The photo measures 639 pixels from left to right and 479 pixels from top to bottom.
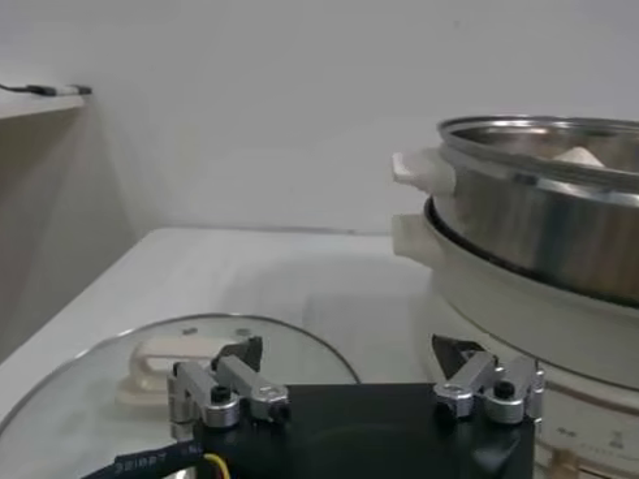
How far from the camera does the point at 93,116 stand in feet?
2.20

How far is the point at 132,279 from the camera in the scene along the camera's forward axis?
1.830 ft

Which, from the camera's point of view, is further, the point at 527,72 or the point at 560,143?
the point at 527,72

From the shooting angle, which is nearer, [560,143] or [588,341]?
[588,341]

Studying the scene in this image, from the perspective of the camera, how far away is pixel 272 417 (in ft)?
0.47

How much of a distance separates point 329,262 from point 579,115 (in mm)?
428

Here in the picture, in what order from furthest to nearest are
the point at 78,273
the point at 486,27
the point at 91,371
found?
the point at 78,273 → the point at 486,27 → the point at 91,371

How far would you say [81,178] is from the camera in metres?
0.71

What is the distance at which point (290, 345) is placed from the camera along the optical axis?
430mm

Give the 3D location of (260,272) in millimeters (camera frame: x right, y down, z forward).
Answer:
(-79, 45, 581)

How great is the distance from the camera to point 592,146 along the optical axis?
1.422 feet

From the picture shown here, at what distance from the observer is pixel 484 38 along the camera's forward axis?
1.936ft

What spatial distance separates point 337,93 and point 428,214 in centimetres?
34.1

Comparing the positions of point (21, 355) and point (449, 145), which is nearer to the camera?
point (449, 145)

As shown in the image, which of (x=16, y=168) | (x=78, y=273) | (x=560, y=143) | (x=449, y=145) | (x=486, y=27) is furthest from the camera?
(x=78, y=273)

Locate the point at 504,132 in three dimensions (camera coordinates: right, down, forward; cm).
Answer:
(18.8, -10.9, 43.0)

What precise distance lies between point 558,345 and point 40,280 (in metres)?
0.84

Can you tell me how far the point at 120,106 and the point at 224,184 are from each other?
195 mm

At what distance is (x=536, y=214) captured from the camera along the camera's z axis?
0.25 m

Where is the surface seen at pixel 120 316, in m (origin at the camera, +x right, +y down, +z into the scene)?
(-0.222, 0.086, 0.478)

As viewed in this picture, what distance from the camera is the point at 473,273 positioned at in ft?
0.99

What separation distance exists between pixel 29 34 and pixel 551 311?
76.1cm

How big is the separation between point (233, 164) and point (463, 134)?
1.300 ft
